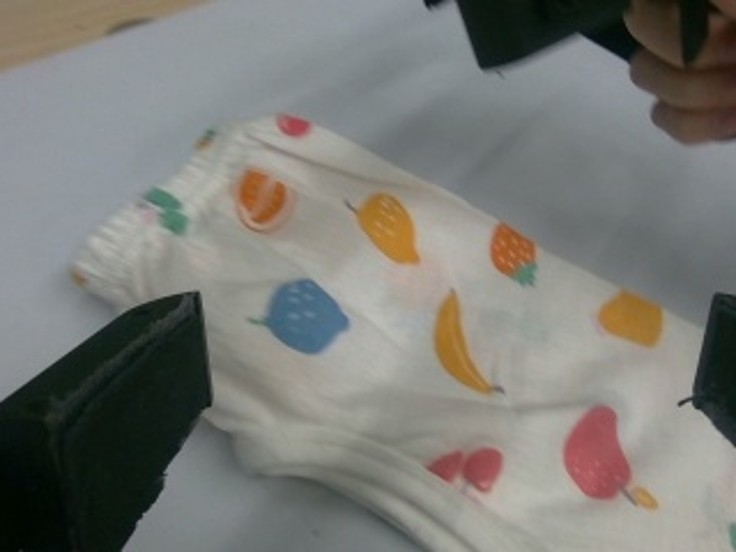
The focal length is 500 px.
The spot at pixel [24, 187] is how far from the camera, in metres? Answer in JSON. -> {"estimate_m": 0.22}
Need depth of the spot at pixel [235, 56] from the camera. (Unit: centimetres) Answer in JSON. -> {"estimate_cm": 29}
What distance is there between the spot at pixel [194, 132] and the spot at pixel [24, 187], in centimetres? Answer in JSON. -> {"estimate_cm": 7}
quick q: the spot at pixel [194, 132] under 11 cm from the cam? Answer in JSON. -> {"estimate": false}
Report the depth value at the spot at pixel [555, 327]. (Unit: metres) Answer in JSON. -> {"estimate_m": 0.22}
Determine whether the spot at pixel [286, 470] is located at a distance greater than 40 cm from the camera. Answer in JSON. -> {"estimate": false}
